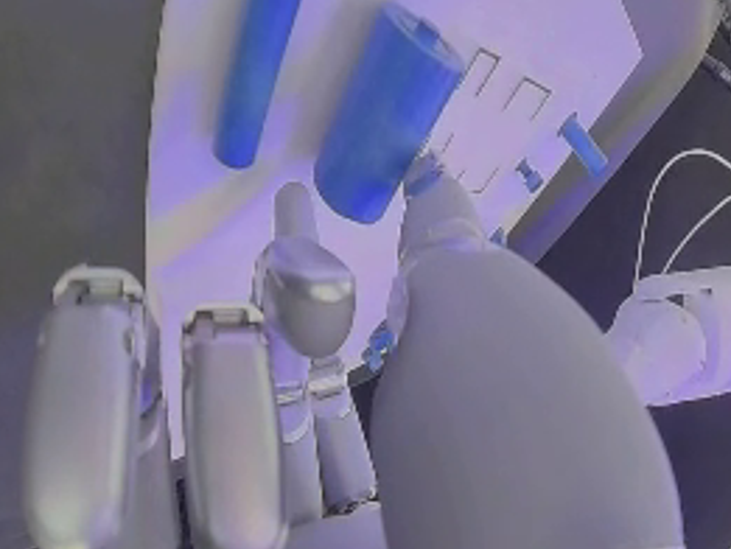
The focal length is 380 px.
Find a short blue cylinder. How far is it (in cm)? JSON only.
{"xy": [404, 77], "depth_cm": 10.8}
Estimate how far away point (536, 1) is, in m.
0.156
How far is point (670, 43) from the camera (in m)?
0.327
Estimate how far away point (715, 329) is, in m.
0.299
